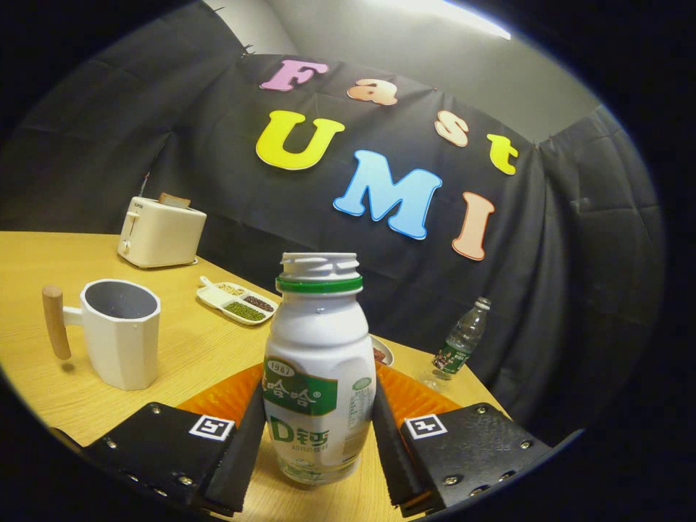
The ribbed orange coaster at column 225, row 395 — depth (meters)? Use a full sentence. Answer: From the viewpoint of this photo, the ribbed orange coaster at column 225, row 395 is 0.086 m away.
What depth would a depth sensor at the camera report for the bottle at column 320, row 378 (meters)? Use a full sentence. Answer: The distance from the camera to the bottle at column 320, row 378 is 0.086 m.
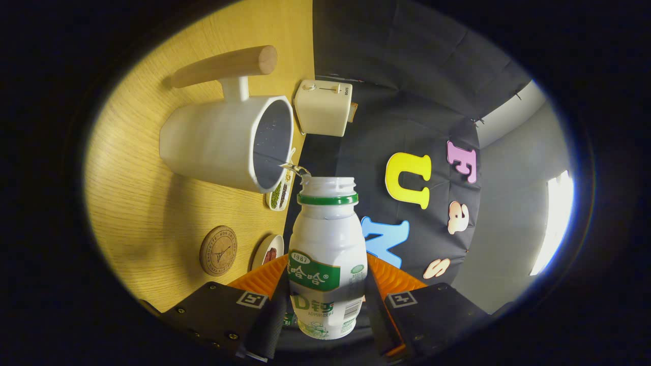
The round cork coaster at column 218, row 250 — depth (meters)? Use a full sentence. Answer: From the viewpoint of this photo, the round cork coaster at column 218, row 250 is 0.165 m away.
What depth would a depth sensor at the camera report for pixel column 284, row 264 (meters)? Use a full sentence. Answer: The distance from the camera to pixel column 284, row 264 is 0.119 m.
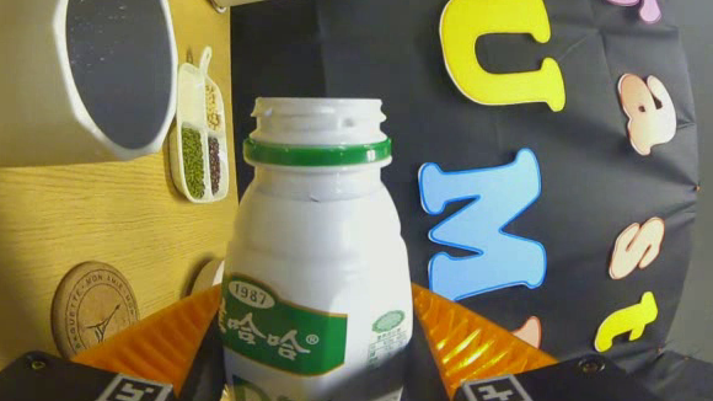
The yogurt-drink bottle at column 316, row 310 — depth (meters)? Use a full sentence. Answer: From the viewpoint of this photo, the yogurt-drink bottle at column 316, row 310 is 0.096 m away.
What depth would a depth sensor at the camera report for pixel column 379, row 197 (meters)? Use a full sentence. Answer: The distance from the camera to pixel column 379, row 197 is 0.107 m.
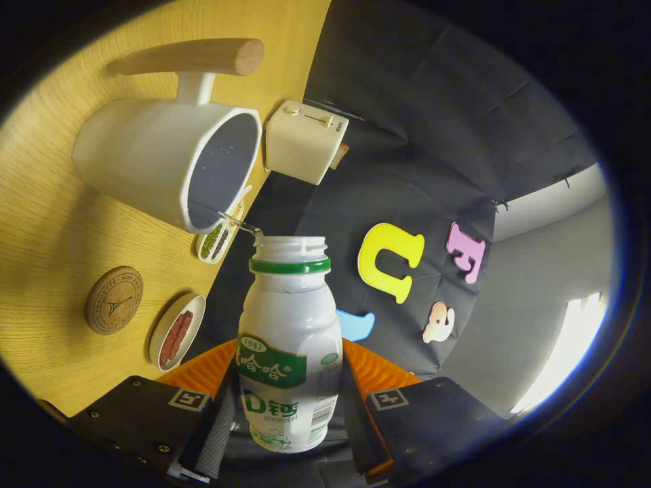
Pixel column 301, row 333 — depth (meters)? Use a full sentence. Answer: From the viewpoint of this photo, pixel column 301, row 333 is 0.089 m away.
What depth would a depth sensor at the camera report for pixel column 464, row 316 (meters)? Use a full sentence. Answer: The distance from the camera to pixel column 464, row 316 is 0.854 m.
